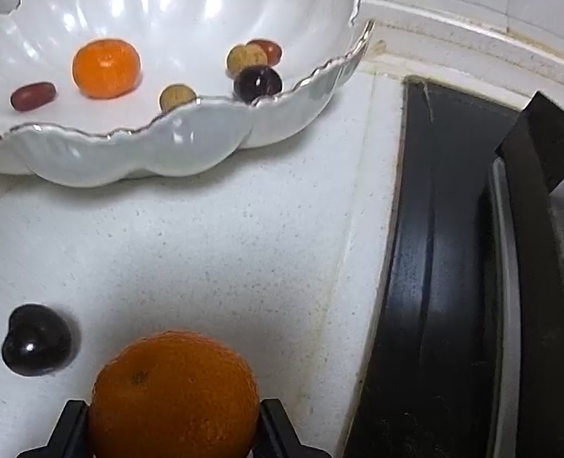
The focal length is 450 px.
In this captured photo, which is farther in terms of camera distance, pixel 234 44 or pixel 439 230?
pixel 234 44

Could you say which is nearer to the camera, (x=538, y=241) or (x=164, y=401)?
(x=164, y=401)

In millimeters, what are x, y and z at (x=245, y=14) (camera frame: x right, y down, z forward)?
(-21, -173, 334)

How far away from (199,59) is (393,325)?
0.24 m

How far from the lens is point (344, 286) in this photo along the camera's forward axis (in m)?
0.19

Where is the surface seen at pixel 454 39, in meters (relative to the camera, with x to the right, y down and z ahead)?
(0.153, -0.161, 0.340)

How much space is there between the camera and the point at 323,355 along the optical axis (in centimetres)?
16.9

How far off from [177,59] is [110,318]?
8.76 inches

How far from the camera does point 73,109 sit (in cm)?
26.6

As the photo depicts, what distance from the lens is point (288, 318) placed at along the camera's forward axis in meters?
0.18

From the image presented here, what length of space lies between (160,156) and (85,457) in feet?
0.41

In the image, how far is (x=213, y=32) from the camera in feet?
1.11

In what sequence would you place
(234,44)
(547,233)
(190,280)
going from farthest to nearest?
(234,44) → (190,280) → (547,233)

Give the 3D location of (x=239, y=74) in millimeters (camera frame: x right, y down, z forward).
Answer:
(-22, -94, 263)

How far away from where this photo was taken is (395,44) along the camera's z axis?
359mm

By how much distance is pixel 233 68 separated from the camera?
288 millimetres

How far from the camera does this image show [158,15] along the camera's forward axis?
1.116ft

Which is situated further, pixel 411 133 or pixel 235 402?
pixel 411 133

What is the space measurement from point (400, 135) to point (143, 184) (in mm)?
160

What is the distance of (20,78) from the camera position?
0.918ft

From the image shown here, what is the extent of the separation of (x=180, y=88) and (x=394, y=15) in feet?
0.68

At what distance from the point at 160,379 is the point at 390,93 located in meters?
0.28

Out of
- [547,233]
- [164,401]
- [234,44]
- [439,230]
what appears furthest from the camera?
[234,44]
